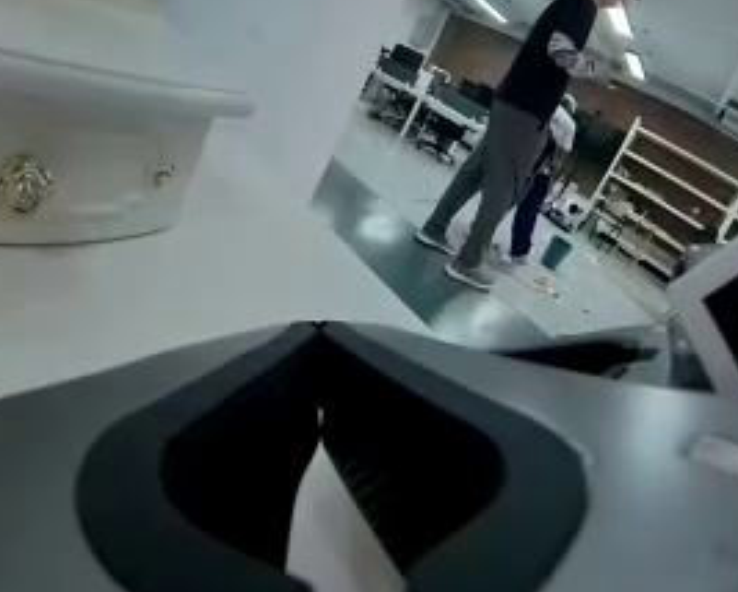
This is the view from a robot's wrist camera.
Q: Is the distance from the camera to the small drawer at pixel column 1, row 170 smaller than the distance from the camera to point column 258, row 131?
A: Yes
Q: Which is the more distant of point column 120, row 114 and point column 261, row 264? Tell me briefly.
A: Point column 261, row 264 is farther.
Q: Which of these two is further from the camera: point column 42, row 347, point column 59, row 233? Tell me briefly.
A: The more distant is point column 59, row 233.
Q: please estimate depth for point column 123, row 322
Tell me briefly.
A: 6.4 inches, roughly.
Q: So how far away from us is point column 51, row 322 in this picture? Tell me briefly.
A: Close to 5.6 inches.
